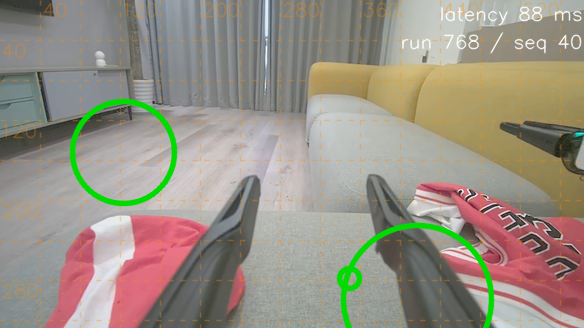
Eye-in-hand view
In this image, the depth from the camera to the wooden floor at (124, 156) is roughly 1.72 metres.
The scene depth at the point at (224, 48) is 3.45 metres.
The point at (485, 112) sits 0.94 metres from the camera.
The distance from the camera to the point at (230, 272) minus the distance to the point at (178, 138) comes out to -2.09 metres.
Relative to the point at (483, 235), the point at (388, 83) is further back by 1.72 metres.
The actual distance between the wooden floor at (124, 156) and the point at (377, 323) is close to 1.87 metres.
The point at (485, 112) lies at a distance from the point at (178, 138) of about 2.02 metres.
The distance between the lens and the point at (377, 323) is 0.22 metres.
